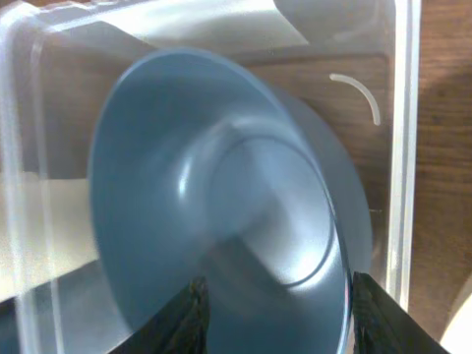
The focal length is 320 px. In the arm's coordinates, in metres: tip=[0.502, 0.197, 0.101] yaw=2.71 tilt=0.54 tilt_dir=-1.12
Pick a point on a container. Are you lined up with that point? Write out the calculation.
Container: pixel (319, 45)
Going straight down, the gripper lands at: (346, 219)
Error right in the image ~ -0.017 m
Error up in the image ~ 0.101 m
Image right, in the arm's axes = (cos(yaw), sin(yaw)) = (cos(2.71), sin(2.71)) = (-0.908, 0.418)
Image up, in the arm's axes = (-sin(yaw), cos(yaw)) = (-0.418, -0.908)
Move = error right * image right + error up * image up = -0.017 * (-0.908, 0.418) + 0.101 * (-0.418, -0.908) = (-0.027, -0.099) m
Goal = tip + move = (0.502, 0.197) + (-0.027, -0.099) = (0.475, 0.098) m
Distance to move = sqrt((-0.027)**2 + (-0.099)**2) = 0.103 m
Lined up (within 0.02 m)? 0.103 >= 0.02, so no
